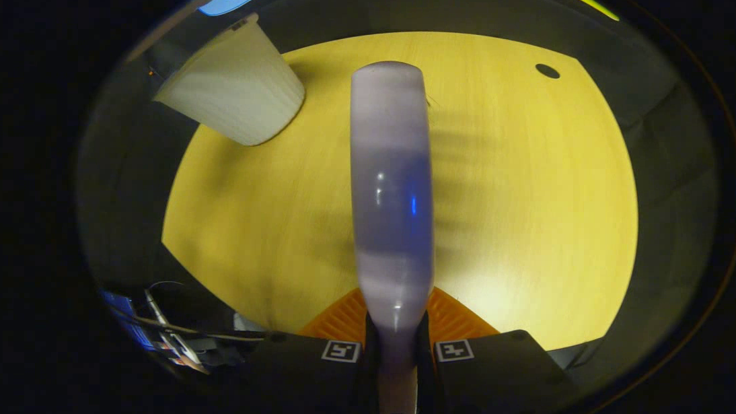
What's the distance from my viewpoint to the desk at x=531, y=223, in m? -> About 0.182 m from the camera.
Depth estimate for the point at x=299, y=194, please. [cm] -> 27.4 cm, roughly.
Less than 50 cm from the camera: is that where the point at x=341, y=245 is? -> Yes
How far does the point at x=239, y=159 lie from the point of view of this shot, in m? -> Around 0.338 m.
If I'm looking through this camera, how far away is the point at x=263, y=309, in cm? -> 25.3 cm, roughly.
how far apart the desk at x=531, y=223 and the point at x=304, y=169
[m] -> Close to 0.293 m.
